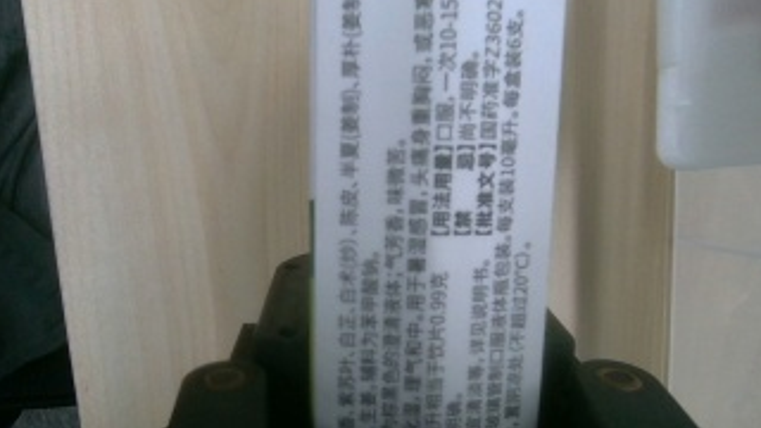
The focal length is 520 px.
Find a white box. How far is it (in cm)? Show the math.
Position in the image: (434, 212)
Opposite edges: (315, 259), (548, 259)
Size in the image = 548 - 315 = 233 px
Physical size ≈ 3.1 cm
Distance from the camera = focal length × physical size / size in the image = 520 × 3.1 / 233 = 6.9 cm
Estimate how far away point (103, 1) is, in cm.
16.7
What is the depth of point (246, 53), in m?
0.172
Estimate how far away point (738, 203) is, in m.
0.188
